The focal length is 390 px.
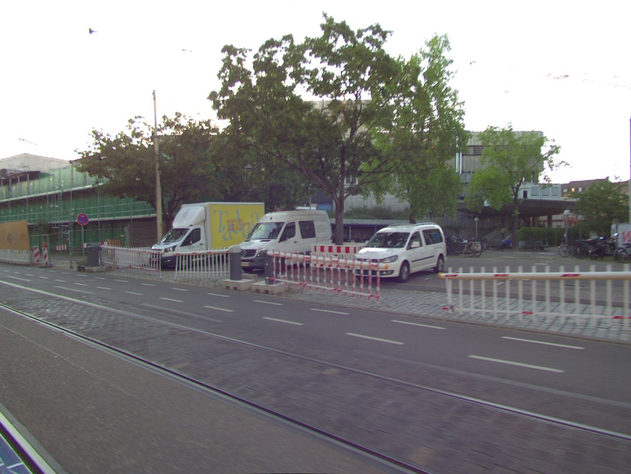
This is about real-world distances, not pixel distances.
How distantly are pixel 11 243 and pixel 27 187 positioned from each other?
63.2 ft

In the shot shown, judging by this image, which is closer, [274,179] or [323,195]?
[323,195]

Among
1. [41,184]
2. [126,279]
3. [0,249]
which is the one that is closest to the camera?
[126,279]

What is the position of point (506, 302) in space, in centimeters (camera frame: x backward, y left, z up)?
(-957, -450, -151)

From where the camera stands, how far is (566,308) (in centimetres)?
879

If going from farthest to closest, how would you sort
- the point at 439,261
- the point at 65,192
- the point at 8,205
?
1. the point at 8,205
2. the point at 65,192
3. the point at 439,261

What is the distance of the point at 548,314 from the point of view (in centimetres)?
738

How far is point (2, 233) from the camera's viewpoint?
2978 cm

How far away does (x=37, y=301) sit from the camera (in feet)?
31.5

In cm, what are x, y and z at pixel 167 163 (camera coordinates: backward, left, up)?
(-2397, 921, 443)

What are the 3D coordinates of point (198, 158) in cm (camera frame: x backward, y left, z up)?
(-2652, 802, 520)

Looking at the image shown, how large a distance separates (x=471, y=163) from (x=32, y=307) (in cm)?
5586

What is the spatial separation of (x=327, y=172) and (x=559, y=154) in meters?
26.0

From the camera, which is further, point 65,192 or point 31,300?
point 65,192

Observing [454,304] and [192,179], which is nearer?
[454,304]

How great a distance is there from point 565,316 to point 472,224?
45435 millimetres

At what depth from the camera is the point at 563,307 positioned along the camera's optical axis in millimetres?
8903

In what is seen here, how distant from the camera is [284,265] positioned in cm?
1099

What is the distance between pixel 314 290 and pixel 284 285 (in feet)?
3.02

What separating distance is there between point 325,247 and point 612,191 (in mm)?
27657

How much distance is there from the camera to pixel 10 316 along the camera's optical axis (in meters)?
7.55

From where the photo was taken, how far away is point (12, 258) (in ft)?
91.2

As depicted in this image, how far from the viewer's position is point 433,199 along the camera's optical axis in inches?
1102
